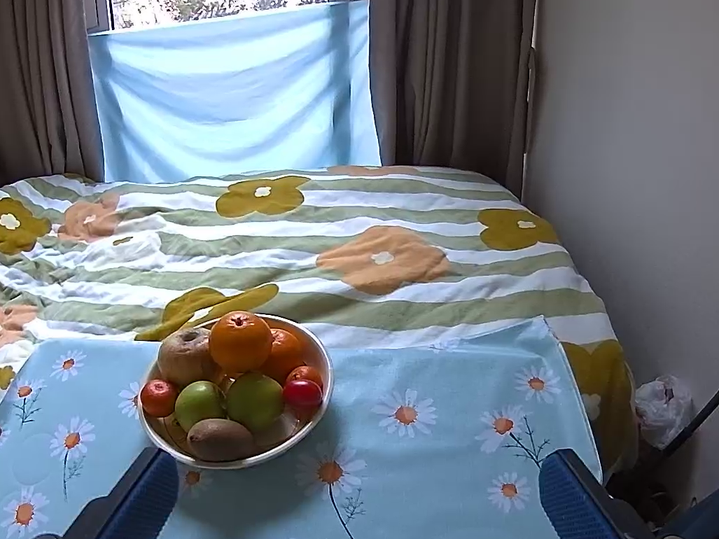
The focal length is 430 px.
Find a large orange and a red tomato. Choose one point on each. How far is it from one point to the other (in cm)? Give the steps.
Large orange: pixel (239, 335), depth ≈ 37.4 cm
Red tomato: pixel (157, 395), depth ≈ 37.4 cm
Offset across the image ≈ 10.1 cm
Depth offset = 37.4 - 37.4 = 0.0 cm
Distance = sqrt(offset across the image^2 + depth offset^2) = sqrt(10.1^2 + 0.0^2) = 10.1 cm
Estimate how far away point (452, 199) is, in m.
1.179
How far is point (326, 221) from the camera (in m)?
1.079
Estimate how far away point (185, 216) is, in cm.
110.9
